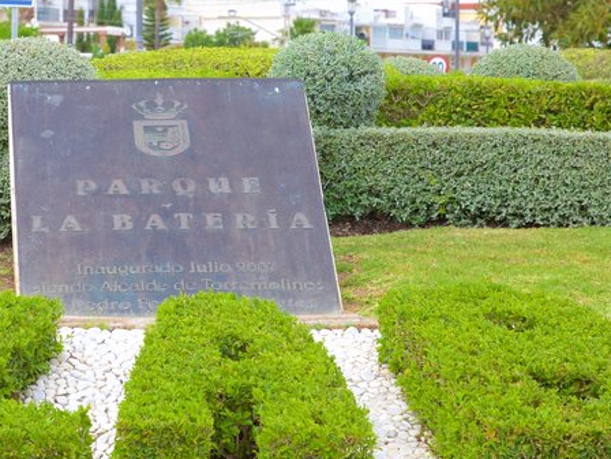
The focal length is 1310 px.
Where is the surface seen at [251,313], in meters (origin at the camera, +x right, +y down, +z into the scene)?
(-0.29, 0.45, 7.15)

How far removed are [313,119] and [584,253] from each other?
101 inches

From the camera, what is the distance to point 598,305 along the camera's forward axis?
8789mm

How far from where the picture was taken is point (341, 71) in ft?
36.9

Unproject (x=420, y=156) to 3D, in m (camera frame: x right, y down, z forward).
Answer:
(0.99, -0.63, 11.45)

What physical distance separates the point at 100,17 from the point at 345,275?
68.1 metres

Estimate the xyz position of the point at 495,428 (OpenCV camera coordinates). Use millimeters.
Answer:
(763, 801, 5448)

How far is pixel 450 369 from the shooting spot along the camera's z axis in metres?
6.21

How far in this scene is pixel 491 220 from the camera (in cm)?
1179

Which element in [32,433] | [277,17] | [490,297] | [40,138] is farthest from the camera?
[277,17]

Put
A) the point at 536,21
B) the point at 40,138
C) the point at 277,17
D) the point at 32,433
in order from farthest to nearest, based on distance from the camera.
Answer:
1. the point at 277,17
2. the point at 536,21
3. the point at 40,138
4. the point at 32,433

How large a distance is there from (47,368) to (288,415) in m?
2.04

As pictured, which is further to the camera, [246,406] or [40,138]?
[40,138]

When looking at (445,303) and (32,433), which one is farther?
(445,303)

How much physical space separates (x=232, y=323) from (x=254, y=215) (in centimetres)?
209

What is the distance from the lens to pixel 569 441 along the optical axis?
5399 millimetres

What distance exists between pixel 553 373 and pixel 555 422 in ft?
2.80

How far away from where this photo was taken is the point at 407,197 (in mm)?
11514

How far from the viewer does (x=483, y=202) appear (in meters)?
11.6

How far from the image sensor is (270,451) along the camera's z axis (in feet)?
17.3

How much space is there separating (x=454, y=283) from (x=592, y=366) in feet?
6.60

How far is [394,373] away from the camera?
7.22 metres
